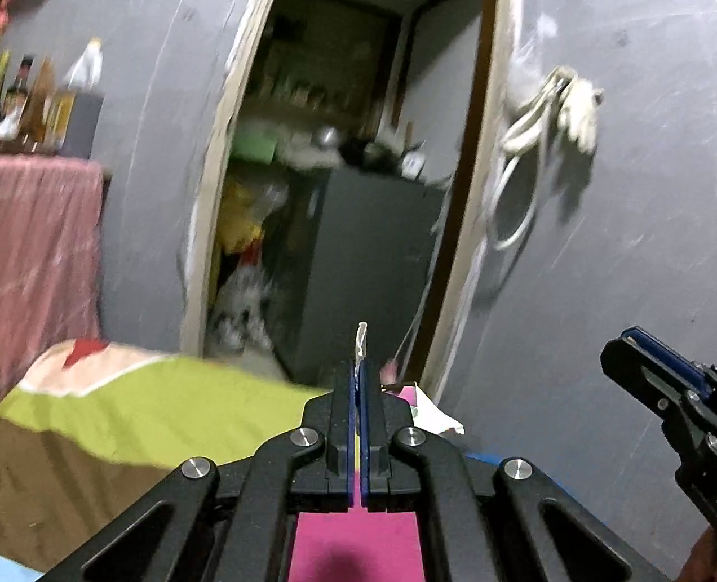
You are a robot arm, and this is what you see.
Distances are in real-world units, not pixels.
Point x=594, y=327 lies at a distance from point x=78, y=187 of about 41.9 inches.
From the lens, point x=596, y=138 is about 26.0 inches away.
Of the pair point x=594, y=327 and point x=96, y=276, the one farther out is point x=594, y=327.
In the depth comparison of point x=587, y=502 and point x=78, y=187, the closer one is point x=78, y=187.
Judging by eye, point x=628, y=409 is 21.4 inches from the camera.
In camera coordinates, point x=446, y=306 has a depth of 39.6 inches.
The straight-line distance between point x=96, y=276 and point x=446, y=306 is 35.9 inches.
